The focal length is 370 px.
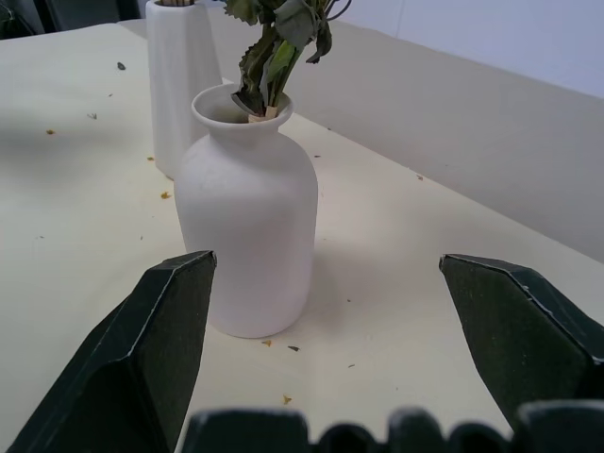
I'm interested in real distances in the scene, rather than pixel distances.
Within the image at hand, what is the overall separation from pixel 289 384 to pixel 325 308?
0.192 feet

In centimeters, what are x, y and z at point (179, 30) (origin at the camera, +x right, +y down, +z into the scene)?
(-8.9, -14.5, 27.4)

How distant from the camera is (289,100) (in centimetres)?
17.8

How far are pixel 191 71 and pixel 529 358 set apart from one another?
11.54 inches

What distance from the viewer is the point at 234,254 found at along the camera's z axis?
0.186 m

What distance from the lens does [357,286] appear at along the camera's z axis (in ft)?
0.889

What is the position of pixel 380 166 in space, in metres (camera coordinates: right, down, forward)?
(0.089, -0.065, 0.405)

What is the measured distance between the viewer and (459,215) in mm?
350

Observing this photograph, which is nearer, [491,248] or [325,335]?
[325,335]

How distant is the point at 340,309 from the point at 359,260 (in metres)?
0.049

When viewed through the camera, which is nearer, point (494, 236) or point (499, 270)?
point (499, 270)

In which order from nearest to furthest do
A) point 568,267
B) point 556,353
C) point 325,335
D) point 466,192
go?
point 556,353, point 325,335, point 568,267, point 466,192

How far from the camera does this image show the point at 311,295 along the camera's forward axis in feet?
0.862

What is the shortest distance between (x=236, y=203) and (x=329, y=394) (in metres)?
0.124

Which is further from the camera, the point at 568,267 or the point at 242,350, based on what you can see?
the point at 568,267

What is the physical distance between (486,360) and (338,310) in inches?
6.96

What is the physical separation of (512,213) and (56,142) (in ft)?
1.545

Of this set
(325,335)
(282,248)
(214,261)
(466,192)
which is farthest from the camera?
(466,192)

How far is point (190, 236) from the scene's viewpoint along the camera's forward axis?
195 millimetres

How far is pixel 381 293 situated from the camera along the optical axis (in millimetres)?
267

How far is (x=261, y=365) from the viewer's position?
8.83 inches

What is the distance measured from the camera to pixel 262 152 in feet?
0.550

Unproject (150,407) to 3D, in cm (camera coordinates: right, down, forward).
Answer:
(-2.5, 3.1, 6.2)
